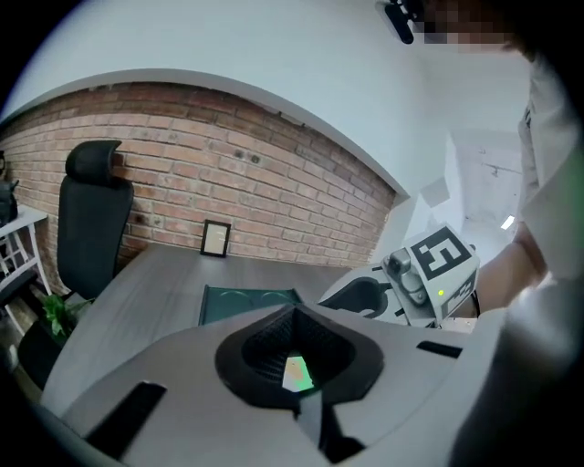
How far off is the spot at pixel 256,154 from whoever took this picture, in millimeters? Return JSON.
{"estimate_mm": 546}
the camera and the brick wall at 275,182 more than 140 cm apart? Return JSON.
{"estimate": false}
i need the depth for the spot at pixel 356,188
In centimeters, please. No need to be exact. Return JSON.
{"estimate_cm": 80}
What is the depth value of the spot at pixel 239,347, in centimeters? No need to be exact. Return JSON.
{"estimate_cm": 5}
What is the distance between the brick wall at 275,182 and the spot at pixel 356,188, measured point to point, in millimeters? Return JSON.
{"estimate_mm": 523}
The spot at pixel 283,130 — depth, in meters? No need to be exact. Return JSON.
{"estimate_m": 0.55}
